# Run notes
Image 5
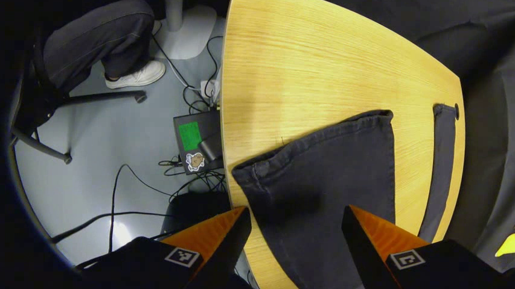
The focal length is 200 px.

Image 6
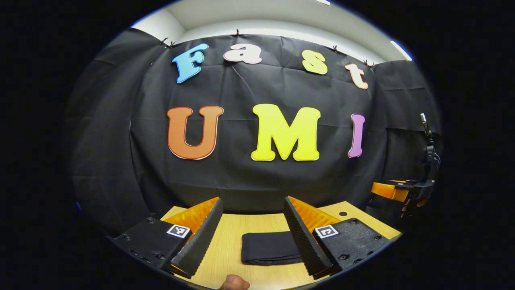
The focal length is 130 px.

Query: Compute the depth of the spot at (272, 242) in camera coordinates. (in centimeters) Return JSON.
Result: {"estimate_cm": 39}
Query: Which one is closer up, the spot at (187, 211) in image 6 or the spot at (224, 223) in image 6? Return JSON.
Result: {"estimate": "spot at (187, 211) in image 6"}
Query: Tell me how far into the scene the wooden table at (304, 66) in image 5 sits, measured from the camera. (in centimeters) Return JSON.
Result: {"estimate_cm": 14}
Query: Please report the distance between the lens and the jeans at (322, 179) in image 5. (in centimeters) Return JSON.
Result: {"estimate_cm": 15}
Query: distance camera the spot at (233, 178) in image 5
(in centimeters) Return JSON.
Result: {"estimate_cm": 13}
